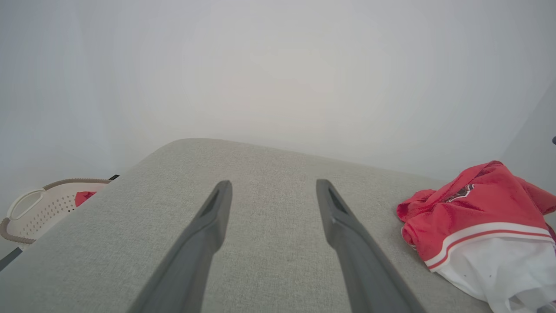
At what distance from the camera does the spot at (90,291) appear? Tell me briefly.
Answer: The range from the camera to the spot at (90,291) is 20.4 cm.
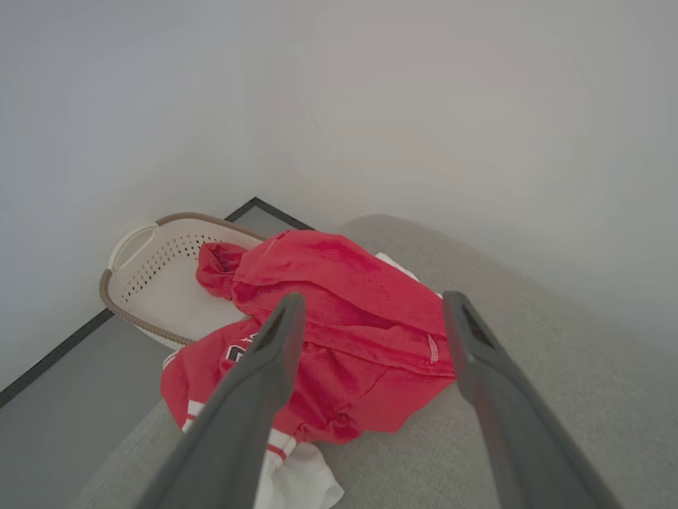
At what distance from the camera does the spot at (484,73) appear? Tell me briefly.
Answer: The range from the camera to the spot at (484,73) is 42.4 cm.
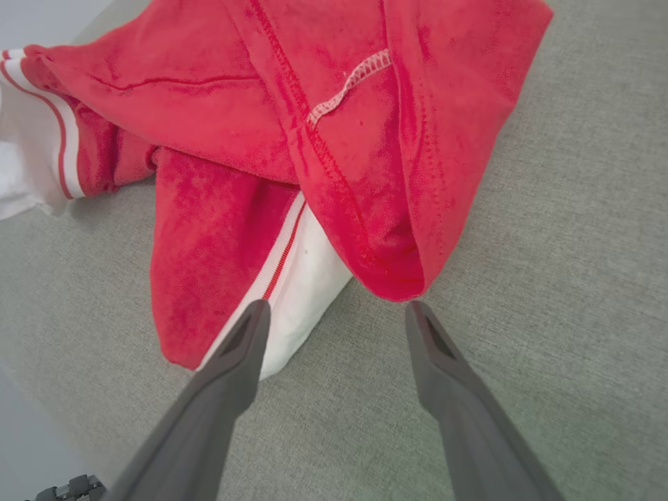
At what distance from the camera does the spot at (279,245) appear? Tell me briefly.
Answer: The range from the camera to the spot at (279,245) is 16.6 cm.
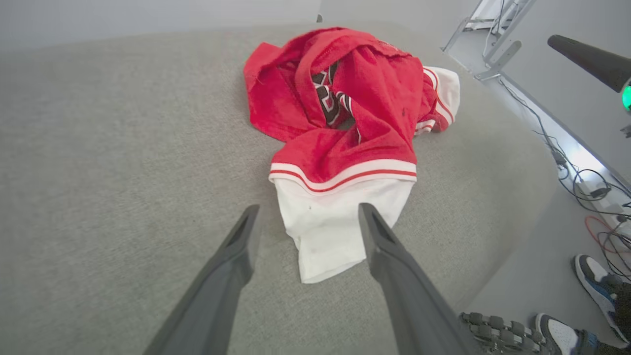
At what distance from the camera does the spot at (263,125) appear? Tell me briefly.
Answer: The range from the camera to the spot at (263,125) is 25.4 cm.
